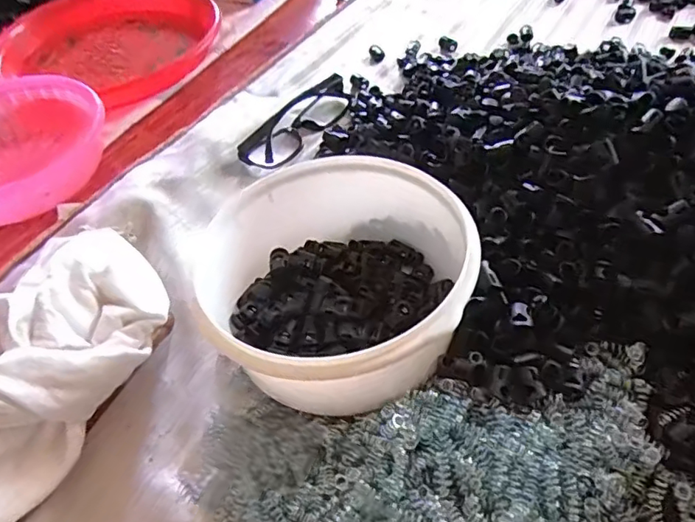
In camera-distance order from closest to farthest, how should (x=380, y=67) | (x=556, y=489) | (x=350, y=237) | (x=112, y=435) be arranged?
(x=556, y=489)
(x=112, y=435)
(x=350, y=237)
(x=380, y=67)

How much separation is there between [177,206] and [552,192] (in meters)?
0.29

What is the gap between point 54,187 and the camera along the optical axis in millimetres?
460

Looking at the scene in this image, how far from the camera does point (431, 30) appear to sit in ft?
2.03

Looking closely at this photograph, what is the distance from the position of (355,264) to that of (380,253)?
0.02 m

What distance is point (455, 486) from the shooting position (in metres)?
0.27

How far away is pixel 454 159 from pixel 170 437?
0.26 metres

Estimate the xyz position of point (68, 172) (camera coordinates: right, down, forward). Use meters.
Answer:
(-0.238, -0.076, 0.469)

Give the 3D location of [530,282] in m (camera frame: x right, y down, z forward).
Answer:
(0.106, 0.012, 0.319)

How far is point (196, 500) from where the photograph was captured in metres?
0.31

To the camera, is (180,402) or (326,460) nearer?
(326,460)

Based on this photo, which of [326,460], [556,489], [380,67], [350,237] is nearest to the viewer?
[556,489]

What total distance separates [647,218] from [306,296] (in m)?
0.21

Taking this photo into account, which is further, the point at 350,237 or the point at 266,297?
the point at 350,237

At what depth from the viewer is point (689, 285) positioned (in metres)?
0.30

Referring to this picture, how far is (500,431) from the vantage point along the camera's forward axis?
0.28 m

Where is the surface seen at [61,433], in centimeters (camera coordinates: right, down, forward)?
(-16.4, 9.9, 31.7)

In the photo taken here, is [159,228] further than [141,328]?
Yes

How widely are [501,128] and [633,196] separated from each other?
3.92 inches

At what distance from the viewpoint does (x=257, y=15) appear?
69.8 cm

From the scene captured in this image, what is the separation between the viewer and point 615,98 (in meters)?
0.35

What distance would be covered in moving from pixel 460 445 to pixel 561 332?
8.5cm

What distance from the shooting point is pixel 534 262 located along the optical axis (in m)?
0.32
